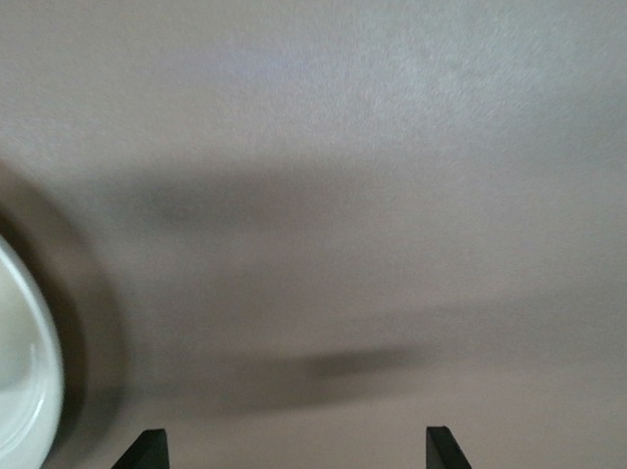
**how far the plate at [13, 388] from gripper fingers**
Looks like 15.2 cm.

